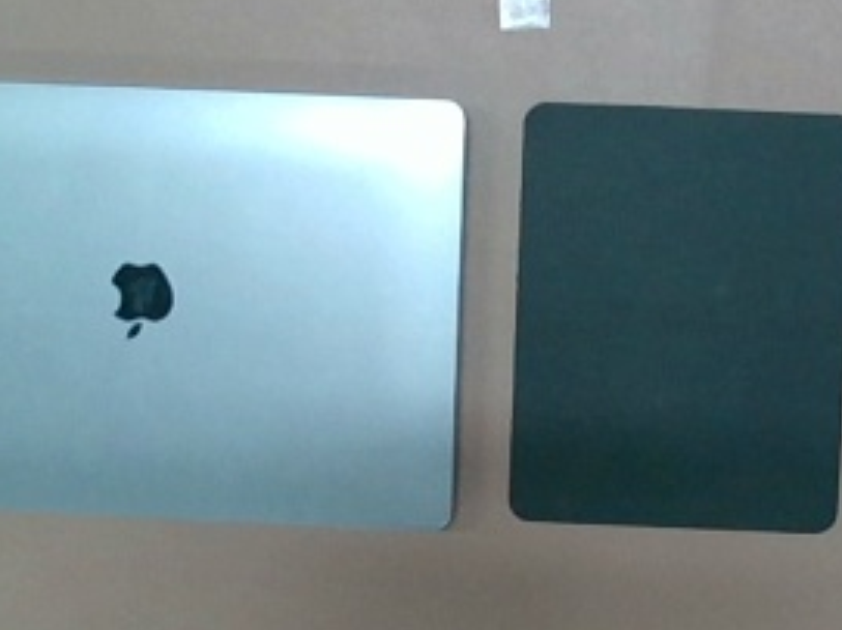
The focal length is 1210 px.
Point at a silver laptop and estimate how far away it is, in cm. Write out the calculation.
Position in the image: (132, 299)
Endpoints: (140, 514), (156, 90)
Size in the image = √((156 - 140)² + (514 - 90)²) = 424 px
Actual size ≈ 21.0 cm
Distance from the camera = focal length · actual size / size in the image = 1210 · 21.0 / 424 = 59.9 cm
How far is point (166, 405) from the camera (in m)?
0.590
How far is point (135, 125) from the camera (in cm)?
58.1
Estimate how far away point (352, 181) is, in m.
0.581
